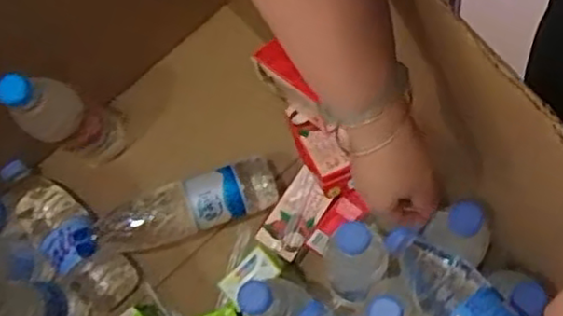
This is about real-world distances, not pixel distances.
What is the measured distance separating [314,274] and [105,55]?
36.9cm

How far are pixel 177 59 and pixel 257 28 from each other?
0.12 metres

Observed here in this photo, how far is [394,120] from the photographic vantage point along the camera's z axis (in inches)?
17.47

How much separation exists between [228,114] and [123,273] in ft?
0.84

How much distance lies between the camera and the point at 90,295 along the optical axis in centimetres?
84.1

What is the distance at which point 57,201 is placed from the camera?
2.908ft

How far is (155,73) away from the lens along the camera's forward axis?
938 millimetres

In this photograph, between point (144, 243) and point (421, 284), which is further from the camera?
point (144, 243)

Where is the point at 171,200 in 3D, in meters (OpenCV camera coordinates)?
(-0.126, 0.051, 0.827)

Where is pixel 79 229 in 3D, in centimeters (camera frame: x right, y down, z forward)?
(-22.8, 8.2, 82.0)

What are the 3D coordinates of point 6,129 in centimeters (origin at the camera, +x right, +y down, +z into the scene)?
(-31.5, -3.3, 84.7)

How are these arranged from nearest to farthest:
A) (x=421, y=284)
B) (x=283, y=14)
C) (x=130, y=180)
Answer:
(x=283, y=14) < (x=421, y=284) < (x=130, y=180)

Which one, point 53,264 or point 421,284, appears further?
point 53,264

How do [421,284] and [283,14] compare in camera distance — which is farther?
[421,284]

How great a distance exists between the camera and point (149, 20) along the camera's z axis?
0.89 metres

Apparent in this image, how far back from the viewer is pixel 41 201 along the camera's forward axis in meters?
0.88

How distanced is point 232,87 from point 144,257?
0.858ft

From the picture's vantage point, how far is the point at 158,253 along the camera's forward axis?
2.827ft

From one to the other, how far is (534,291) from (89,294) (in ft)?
1.69

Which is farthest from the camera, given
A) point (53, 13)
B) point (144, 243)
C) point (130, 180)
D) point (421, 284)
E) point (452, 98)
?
point (130, 180)

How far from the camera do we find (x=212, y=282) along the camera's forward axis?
2.853 ft

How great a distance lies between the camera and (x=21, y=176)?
2.961ft

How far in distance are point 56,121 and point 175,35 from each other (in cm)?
20.3
